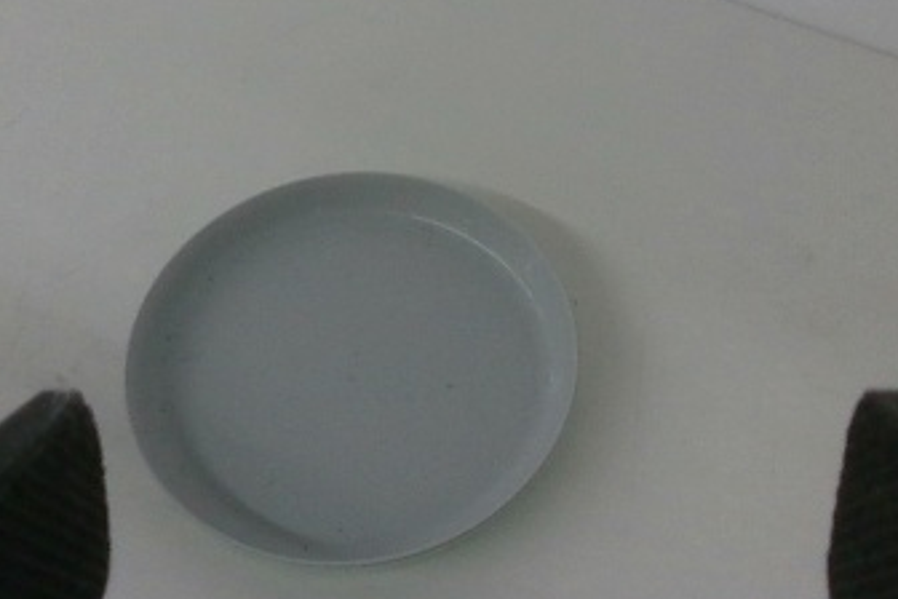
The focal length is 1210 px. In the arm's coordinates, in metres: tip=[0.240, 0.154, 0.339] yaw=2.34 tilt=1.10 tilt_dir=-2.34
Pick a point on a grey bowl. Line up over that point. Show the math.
Grey bowl: pixel (356, 362)
Spot straight below the gripper: below the image
Error right in the image ≈ -0.051 m
Error up in the image ≈ 0.229 m
Image right, in the arm's axes = (cos(yaw), sin(yaw)) = (cos(2.34), sin(2.34)) = (-0.696, 0.718)
Image up, in the arm's axes = (-sin(yaw), cos(yaw)) = (-0.718, -0.696)
Move = error right × image right + error up × image up = -0.051 × (-0.696, 0.718) + 0.229 × (-0.718, -0.696) = (-0.129, -0.196) m
Target = tip + move = (0.240, 0.154) + (-0.129, -0.196) = (0.111, -0.042) m
Length of the move = √((-0.129)² + (-0.196)²) = 0.235 m
Lined up already (within 0.02 m)? 0.235 ≥ 0.02, so no
